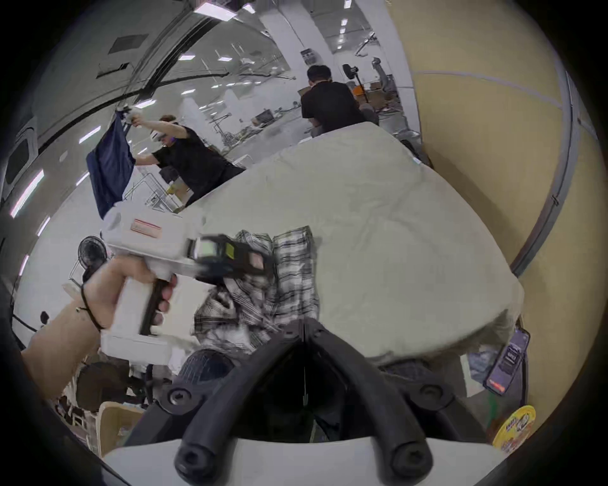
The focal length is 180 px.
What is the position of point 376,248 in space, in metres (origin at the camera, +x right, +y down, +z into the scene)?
(0.134, 0.009, 0.320)

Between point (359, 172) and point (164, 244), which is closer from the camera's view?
point (164, 244)

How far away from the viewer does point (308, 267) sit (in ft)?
1.11

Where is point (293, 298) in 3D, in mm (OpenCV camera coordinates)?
(-19, 97, 305)

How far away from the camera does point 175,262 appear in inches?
6.83

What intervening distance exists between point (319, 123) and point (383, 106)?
294.9 cm

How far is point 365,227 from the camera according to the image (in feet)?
1.21

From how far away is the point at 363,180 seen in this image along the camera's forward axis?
1.641 ft

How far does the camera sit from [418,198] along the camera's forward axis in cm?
35.6

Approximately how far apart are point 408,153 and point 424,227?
1.251 ft

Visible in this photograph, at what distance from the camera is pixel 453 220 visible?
27.3 cm

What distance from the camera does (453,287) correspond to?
0.674 feet

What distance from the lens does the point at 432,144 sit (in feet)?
2.65

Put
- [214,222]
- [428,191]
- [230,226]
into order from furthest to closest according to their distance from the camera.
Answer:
[214,222]
[230,226]
[428,191]

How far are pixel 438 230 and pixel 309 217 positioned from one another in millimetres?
317

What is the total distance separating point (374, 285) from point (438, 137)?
1.03m

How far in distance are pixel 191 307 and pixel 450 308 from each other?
613 millimetres

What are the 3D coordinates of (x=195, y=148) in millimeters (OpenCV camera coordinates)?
(-929, -808, 1218)

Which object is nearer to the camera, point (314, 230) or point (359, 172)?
point (314, 230)

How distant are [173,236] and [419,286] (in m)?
0.34

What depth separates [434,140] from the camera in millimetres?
764

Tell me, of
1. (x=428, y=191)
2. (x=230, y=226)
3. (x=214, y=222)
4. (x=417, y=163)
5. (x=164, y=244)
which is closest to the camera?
(x=164, y=244)

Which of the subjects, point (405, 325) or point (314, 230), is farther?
point (314, 230)
